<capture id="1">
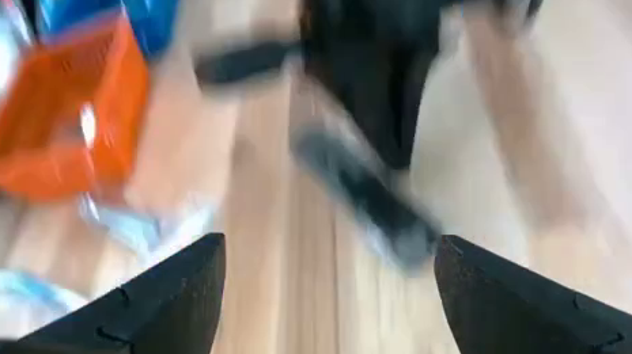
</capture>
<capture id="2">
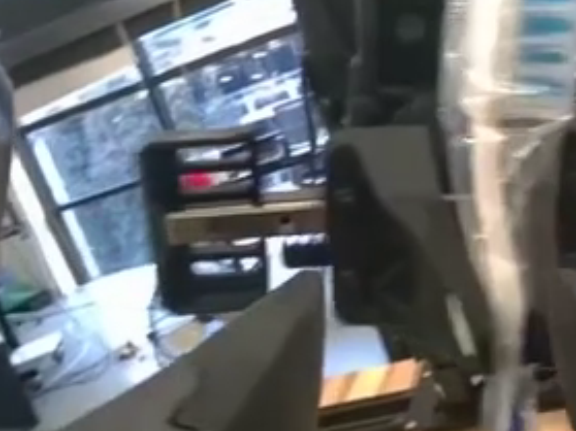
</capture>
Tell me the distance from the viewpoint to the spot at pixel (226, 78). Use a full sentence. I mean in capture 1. The spot at pixel (226, 78) is at a depth of 183 millimetres.
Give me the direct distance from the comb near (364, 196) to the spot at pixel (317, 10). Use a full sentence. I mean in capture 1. Taking depth into account, the comb near (364, 196) and the spot at pixel (317, 10) are 115 millimetres apart.
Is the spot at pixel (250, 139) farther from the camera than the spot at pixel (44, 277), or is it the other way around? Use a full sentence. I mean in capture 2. Comparing how far the spot at pixel (250, 139) and the spot at pixel (44, 277) are from the camera, the farther is the spot at pixel (44, 277).
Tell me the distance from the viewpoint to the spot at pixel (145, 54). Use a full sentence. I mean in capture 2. The estimated depth of the spot at pixel (145, 54) from the camera is 5245 millimetres.
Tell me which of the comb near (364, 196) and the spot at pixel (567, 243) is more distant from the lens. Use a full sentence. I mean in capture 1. For the comb near (364, 196) versus the spot at pixel (567, 243), the deeper object is the comb near (364, 196).
